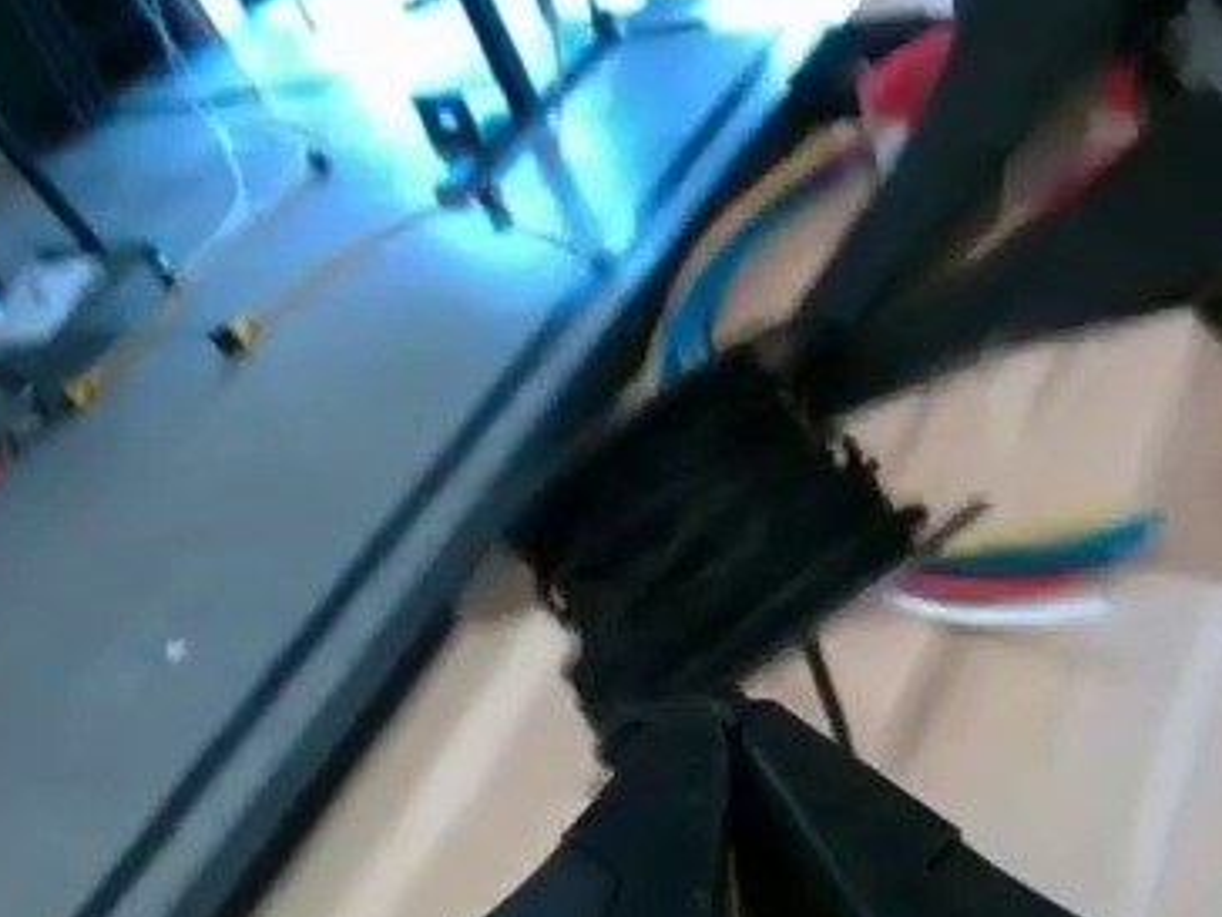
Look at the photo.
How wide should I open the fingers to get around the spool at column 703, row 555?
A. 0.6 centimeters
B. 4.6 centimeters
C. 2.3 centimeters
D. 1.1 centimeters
B
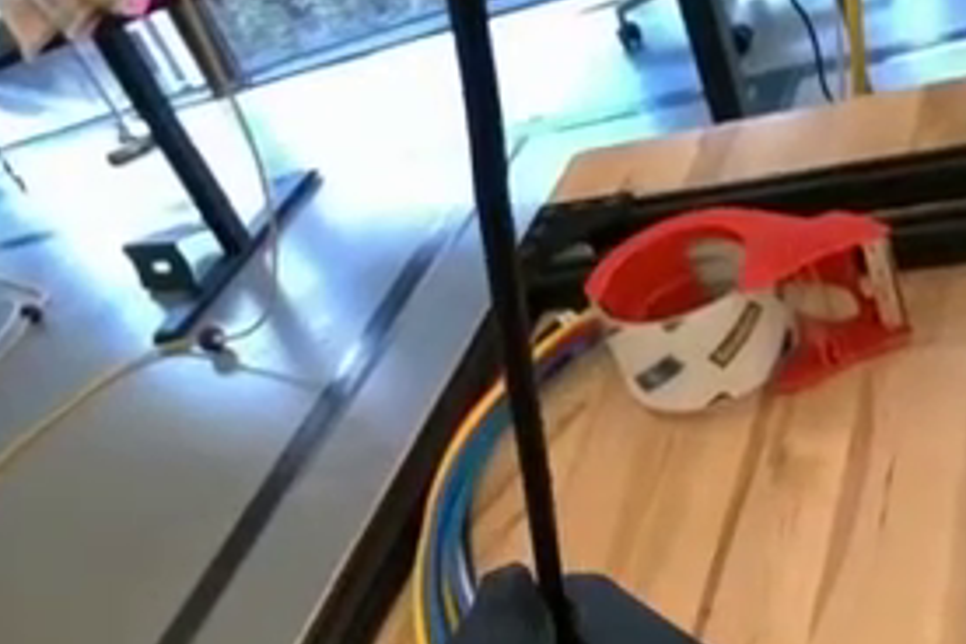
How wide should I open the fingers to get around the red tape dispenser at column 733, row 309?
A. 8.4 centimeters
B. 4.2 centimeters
A
